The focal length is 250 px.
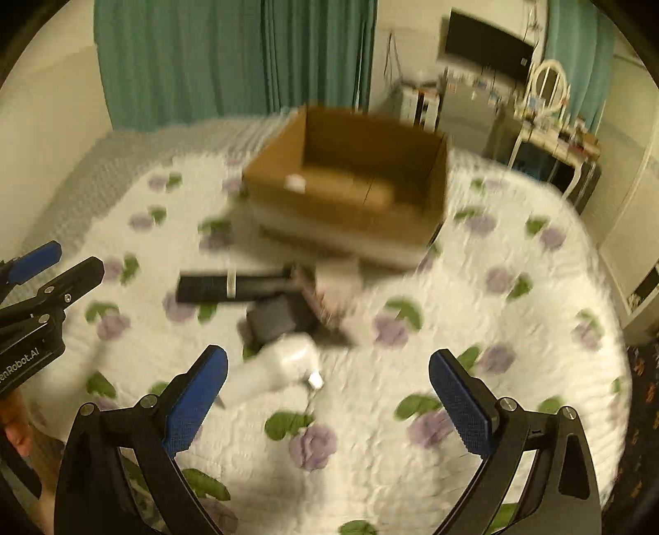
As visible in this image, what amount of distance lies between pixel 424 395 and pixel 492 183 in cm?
37.0

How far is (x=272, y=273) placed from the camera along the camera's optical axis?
0.991ft

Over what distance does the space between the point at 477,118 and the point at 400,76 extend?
0.709 meters

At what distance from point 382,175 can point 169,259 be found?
0.353 metres

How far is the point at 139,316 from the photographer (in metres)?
0.233

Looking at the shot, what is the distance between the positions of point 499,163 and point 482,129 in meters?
0.459

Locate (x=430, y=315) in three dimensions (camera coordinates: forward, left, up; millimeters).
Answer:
(272, -115, -45)

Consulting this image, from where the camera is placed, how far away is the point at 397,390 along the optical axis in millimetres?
224

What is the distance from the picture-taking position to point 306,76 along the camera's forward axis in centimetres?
168.9

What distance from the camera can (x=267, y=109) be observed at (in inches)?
75.92

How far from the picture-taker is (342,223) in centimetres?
26.0

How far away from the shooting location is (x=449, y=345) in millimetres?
247

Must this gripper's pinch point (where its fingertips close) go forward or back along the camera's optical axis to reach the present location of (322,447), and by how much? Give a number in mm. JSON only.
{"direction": "forward", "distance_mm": 52}

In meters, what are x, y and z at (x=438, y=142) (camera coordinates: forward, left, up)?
(0.310, -0.158, 0.195)

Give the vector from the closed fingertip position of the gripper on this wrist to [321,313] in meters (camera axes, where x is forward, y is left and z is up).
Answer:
(0.096, 0.008, 0.003)

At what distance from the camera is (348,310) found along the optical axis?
0.234m

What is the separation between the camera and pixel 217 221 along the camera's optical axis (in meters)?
0.344

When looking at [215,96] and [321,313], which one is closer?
[321,313]

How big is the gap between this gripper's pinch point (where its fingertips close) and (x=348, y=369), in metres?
0.125

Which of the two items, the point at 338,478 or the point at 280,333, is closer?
the point at 338,478

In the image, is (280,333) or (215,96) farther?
(215,96)

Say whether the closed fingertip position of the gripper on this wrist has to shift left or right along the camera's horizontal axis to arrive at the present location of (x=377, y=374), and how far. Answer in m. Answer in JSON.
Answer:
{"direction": "right", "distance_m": 0.046}

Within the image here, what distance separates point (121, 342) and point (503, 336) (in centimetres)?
42.4

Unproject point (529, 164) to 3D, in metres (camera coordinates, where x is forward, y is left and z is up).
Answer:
(1.527, -1.736, 0.970)

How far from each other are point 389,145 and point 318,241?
197mm

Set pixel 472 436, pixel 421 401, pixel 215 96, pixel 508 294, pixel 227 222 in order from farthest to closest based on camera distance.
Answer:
pixel 215 96 → pixel 227 222 → pixel 508 294 → pixel 421 401 → pixel 472 436

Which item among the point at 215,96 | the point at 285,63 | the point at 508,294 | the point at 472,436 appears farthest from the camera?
the point at 285,63
